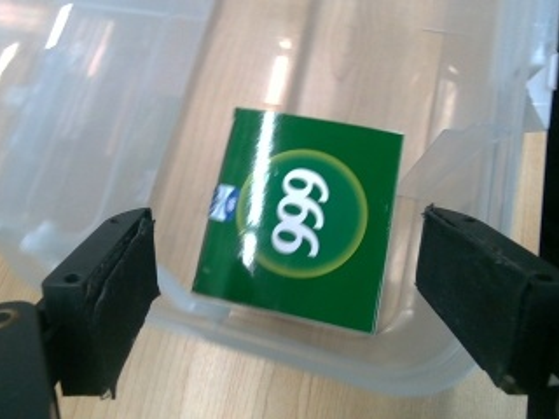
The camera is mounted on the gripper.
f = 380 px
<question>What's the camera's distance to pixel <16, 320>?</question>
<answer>6.0 centimeters.</answer>
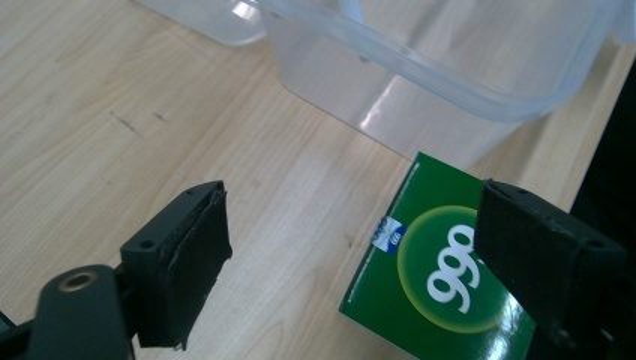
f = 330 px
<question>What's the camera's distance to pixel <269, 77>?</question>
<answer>27.4 centimeters.</answer>
